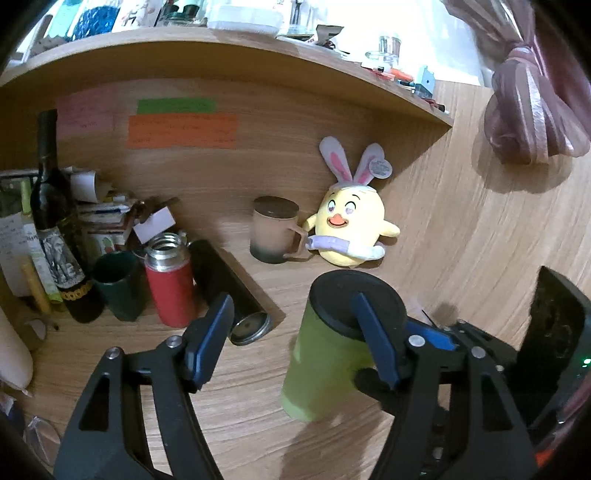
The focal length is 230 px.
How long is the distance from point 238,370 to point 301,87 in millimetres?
459

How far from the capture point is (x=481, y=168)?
27.4cm

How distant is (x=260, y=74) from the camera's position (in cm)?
26.5

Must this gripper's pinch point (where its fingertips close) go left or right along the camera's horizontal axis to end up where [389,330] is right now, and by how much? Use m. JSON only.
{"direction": "right", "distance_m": 0.038}

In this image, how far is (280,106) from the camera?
388 mm

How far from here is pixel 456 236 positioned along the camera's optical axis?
337mm

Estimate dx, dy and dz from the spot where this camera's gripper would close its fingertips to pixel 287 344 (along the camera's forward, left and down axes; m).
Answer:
(0.167, 0.010, 0.115)

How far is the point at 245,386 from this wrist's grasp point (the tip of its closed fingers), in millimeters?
182

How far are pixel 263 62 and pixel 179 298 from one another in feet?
1.00

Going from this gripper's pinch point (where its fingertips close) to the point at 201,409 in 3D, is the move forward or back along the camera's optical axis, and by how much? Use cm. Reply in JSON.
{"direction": "forward", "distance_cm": 5.3}

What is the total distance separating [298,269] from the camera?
1.529ft

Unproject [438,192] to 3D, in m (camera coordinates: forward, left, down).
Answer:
(0.363, -0.272, -0.088)

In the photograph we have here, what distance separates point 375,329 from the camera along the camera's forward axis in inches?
3.36

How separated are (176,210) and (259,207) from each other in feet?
0.56

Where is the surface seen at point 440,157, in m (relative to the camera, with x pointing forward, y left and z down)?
(0.347, -0.275, -0.156)

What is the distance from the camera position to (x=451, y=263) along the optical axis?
0.35 m

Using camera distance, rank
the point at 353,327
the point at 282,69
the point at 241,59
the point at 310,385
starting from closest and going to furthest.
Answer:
the point at 353,327 → the point at 310,385 → the point at 241,59 → the point at 282,69

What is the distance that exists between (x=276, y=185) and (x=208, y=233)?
180 millimetres

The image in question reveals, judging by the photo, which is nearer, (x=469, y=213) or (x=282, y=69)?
(x=282, y=69)

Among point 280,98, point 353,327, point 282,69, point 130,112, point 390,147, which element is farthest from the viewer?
point 390,147

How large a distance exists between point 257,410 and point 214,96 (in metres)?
0.47

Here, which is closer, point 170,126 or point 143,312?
point 143,312

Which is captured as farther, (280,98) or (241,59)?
(280,98)

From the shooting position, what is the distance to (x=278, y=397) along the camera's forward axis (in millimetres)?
221

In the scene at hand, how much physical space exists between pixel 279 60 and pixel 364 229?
33.8 centimetres

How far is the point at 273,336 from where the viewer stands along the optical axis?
0.30 m

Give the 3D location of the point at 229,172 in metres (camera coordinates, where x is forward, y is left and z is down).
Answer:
(0.418, 0.129, -0.130)
